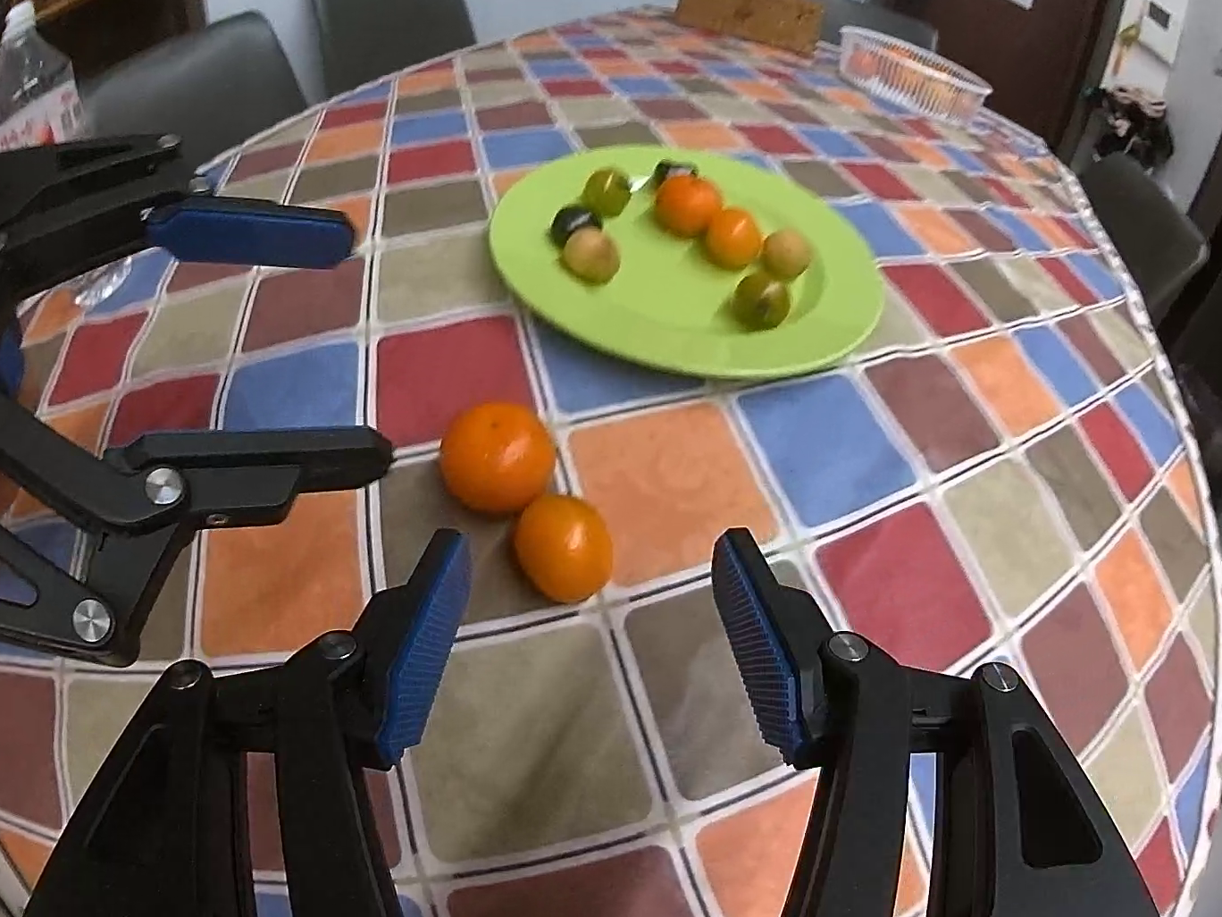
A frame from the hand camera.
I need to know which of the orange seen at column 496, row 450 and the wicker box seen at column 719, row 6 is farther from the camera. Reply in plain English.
Of the orange seen at column 496, row 450 and the wicker box seen at column 719, row 6, the more remote from the camera is the wicker box.
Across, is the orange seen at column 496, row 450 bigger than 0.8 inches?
Yes
